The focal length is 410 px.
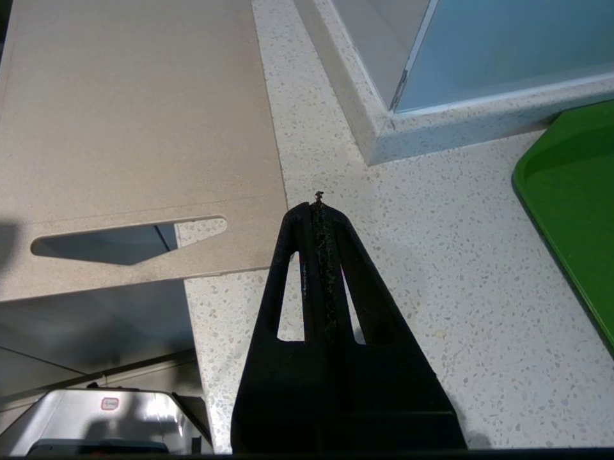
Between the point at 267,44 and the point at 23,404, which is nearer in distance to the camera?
the point at 267,44

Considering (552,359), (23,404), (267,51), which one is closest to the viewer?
(552,359)

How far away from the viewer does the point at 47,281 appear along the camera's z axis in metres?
0.29

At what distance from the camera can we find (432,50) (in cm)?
27.9

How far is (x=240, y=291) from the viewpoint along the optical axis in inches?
11.82

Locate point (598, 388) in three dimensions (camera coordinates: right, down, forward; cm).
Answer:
(19.8, 10.8, 29.3)

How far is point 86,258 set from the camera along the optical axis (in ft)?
1.05

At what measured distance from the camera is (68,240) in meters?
0.31

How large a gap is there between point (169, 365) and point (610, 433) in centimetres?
102.0

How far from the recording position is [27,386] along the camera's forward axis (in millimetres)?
916

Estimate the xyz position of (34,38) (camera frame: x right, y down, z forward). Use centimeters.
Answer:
(-27.6, -19.5, 39.2)

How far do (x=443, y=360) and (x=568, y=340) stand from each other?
95 millimetres

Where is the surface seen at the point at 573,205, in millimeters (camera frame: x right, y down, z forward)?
(220, -21, 357)

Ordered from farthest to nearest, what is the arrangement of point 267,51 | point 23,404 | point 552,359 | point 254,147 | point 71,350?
point 23,404 > point 71,350 > point 267,51 > point 254,147 > point 552,359

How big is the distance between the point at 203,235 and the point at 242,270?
43mm

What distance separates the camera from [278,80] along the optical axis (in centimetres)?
39.5

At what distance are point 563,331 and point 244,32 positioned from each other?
15.20 inches

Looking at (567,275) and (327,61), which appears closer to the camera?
(567,275)

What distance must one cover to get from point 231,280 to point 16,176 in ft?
0.68

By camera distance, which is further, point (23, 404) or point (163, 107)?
point (23, 404)

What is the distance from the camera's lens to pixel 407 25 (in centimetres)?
26.8

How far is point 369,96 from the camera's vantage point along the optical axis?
330mm

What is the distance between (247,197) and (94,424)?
72.9 centimetres
